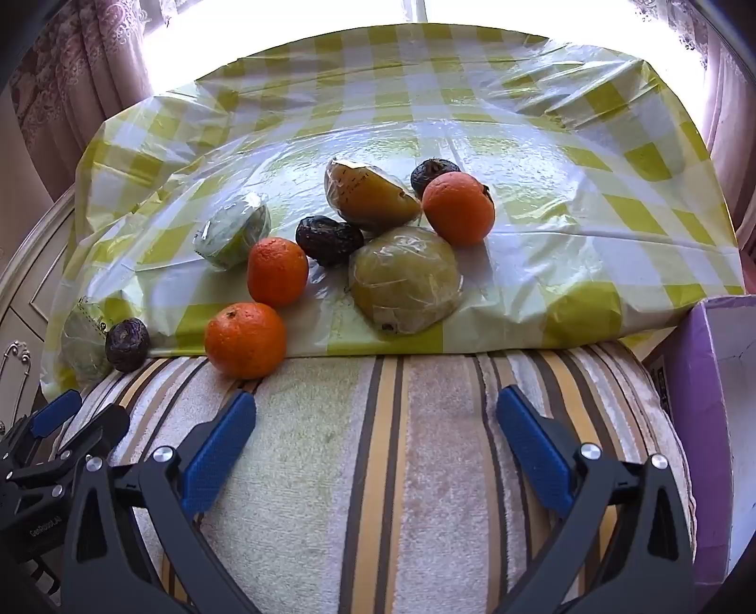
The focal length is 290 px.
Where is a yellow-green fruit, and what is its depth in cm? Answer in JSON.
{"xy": [405, 280], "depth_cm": 13.0}
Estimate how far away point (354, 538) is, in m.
0.066
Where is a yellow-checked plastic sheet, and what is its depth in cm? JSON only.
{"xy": [613, 231], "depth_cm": 16.3}
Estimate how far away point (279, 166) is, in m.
0.288
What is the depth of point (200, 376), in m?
0.131
